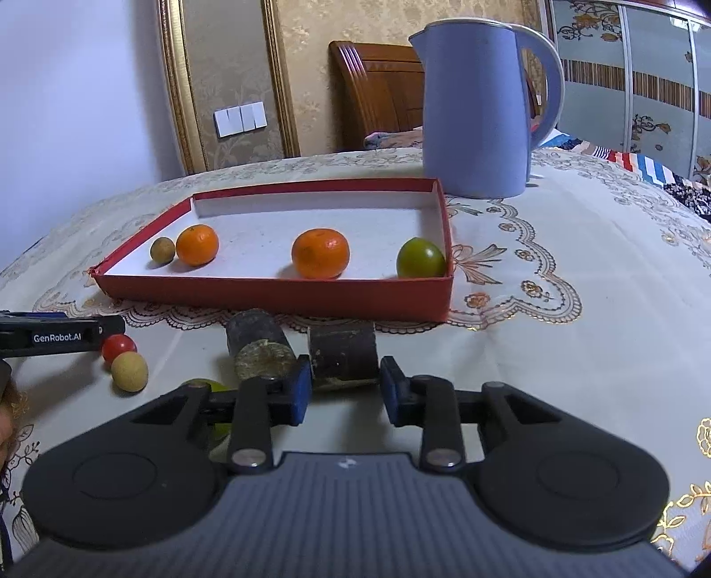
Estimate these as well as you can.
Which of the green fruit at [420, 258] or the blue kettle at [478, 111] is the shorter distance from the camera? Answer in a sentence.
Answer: The green fruit sits closer.
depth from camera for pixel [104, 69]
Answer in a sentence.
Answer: The camera is 658 millimeters from pixel [104, 69].
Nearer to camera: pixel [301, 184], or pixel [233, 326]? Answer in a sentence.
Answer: Pretty sure it's pixel [233, 326].
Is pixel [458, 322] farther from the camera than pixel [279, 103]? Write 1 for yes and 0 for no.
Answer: 0
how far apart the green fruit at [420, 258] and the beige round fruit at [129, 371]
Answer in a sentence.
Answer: That's roughly 200 millimeters.
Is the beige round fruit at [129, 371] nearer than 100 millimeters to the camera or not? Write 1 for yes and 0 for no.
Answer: 0
